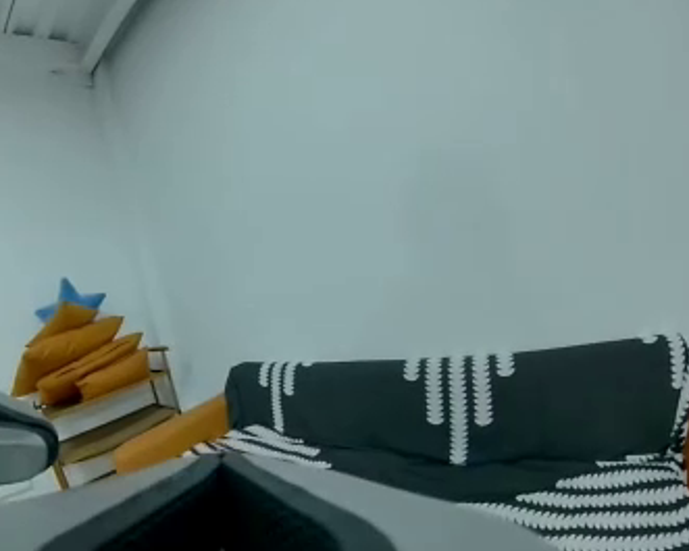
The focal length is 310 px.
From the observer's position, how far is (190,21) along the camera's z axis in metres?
1.233

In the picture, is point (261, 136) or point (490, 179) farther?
point (261, 136)

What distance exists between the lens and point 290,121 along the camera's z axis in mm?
1119

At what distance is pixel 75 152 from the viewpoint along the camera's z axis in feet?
4.419

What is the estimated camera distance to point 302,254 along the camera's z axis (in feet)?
3.833

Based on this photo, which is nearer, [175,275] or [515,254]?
[515,254]

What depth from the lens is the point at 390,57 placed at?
949 mm

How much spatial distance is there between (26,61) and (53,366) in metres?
1.956

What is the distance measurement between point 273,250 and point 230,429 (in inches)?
31.35

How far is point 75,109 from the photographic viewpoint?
138.3cm

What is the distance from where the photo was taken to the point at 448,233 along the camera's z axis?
0.962 metres

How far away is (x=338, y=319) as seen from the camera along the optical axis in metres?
1.137

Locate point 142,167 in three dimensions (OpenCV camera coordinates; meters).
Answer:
(-1.101, -0.662, 1.501)

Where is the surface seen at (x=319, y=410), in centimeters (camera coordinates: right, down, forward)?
(-6.9, 48.1, 108.1)

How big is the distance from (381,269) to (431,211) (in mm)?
234

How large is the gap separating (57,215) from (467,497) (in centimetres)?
210.5

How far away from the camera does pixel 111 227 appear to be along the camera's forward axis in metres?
1.461

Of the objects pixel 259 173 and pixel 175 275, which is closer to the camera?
pixel 259 173

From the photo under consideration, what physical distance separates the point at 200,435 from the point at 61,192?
5.007 feet

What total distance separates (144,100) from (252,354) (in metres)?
1.554

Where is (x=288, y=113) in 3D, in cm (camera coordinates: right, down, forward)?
(-17.7, -61.0, 112.0)
